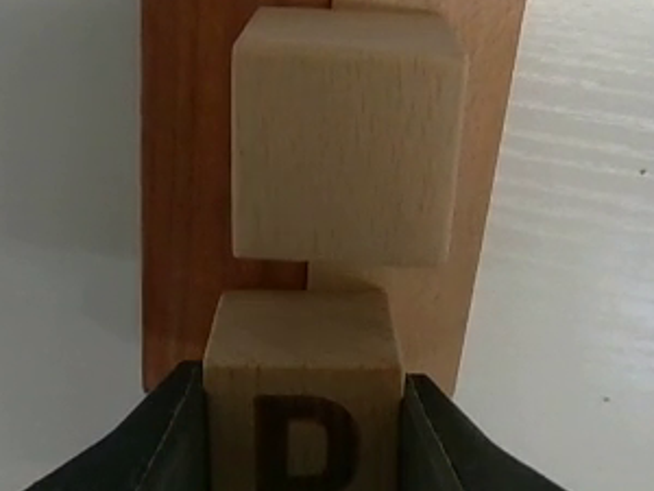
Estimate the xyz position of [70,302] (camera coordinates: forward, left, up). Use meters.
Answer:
(0.173, 0.052, -0.012)

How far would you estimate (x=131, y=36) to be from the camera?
0.151 metres

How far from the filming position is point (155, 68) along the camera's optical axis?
0.140m

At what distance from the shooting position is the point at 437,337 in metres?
0.158

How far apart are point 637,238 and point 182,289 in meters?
0.086

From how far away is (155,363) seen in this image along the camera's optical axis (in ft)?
0.539

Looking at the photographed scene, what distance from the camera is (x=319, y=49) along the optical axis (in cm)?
10.8

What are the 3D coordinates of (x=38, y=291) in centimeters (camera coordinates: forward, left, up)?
(17.2, 5.8, -0.9)

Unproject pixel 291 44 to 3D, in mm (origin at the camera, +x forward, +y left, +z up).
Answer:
(108, 5, 25)

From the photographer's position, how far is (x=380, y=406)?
0.127 m

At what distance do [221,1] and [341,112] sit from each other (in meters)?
0.037

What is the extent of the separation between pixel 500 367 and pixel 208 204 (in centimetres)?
7.0

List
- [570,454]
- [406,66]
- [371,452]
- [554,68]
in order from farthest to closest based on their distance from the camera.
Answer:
[570,454], [554,68], [371,452], [406,66]

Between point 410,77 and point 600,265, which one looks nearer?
point 410,77

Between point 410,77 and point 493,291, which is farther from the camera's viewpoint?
point 493,291

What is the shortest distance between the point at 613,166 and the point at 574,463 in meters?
0.067

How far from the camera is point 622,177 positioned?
0.158 metres

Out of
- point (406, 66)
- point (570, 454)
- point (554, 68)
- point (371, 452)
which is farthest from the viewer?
point (570, 454)

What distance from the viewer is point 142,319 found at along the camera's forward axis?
16.1 centimetres

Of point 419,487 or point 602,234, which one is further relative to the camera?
point 602,234

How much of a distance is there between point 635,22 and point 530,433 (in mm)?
85

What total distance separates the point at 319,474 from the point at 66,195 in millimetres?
74

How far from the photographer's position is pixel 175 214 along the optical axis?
0.151 metres
